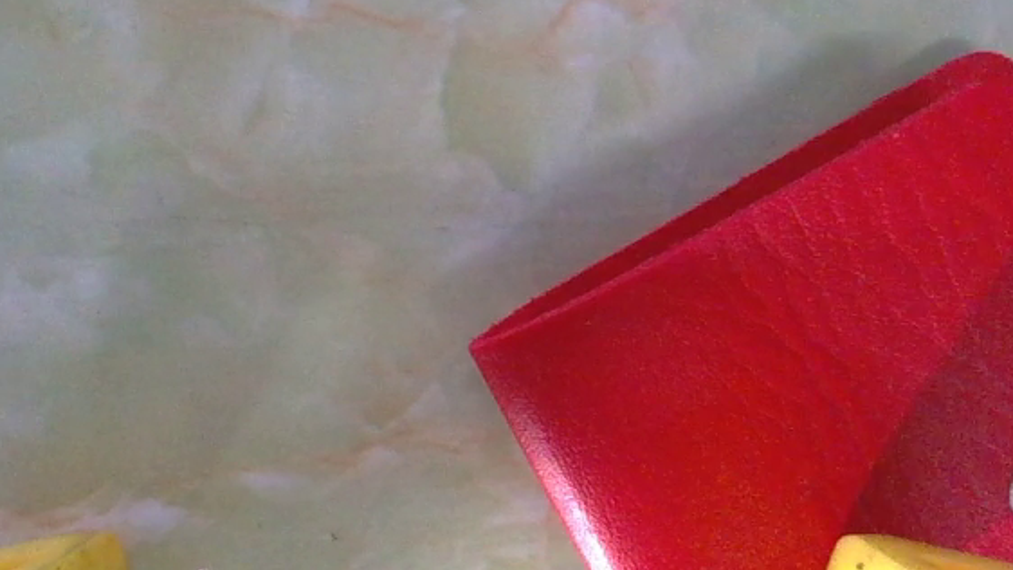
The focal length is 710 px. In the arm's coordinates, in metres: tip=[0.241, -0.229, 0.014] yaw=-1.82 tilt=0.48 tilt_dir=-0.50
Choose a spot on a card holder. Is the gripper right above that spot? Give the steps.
Card holder: pixel (757, 412)
Spot straight below the gripper: (473, 513)
Gap right in the image ≈ 0.033 m
Gap up in the image ≈ 0.018 m
Image right, in the arm's axes = (cos(yaw), sin(yaw)) = (cos(-1.82), sin(-1.82)) = (-0.247, -0.969)
Image up, in the arm's axes = (-sin(yaw), cos(yaw)) = (0.969, -0.247)
Move = gap right * image right + gap up * image up = 0.033 * (-0.247, -0.969) + 0.018 * (0.969, -0.247) = (0.009, -0.036) m
Goal = tip + move = (0.241, -0.229) + (0.009, -0.036) = (0.250, -0.265) m
Distance to move = sqrt(0.009^2 + (-0.036)^2) = 0.037 m
Lined up (within 0.02 m)? 0.037 >= 0.02, so no
